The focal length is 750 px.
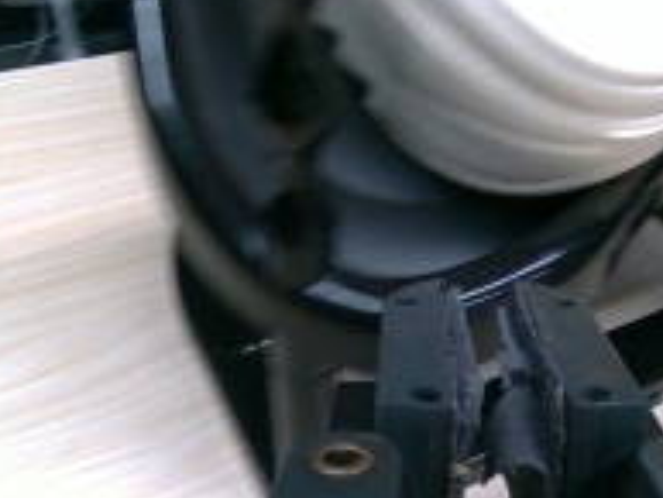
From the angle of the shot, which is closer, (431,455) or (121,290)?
(431,455)

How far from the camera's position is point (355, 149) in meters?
0.189

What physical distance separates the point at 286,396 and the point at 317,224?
0.054m

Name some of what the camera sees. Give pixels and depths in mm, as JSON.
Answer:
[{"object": "slippers", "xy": [547, 15], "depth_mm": 151}]

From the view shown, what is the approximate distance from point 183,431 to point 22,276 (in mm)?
112

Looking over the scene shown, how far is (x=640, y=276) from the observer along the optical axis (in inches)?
12.67

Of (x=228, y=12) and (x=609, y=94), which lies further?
(x=228, y=12)

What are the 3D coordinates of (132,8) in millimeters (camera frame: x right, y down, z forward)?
(-47, -57, 191)

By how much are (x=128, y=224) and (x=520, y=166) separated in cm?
22.6

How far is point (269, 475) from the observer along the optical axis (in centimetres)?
23.7

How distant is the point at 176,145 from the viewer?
0.176m

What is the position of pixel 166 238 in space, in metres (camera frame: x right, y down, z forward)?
(-0.073, -0.004, 0.348)

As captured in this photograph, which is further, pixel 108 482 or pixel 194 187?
pixel 108 482

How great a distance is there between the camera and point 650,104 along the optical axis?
0.160 metres

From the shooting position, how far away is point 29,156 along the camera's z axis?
0.399m

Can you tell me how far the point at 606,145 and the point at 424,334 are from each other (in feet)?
0.311

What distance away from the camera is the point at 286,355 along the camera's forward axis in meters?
0.177

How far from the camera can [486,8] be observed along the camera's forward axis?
15.2 cm
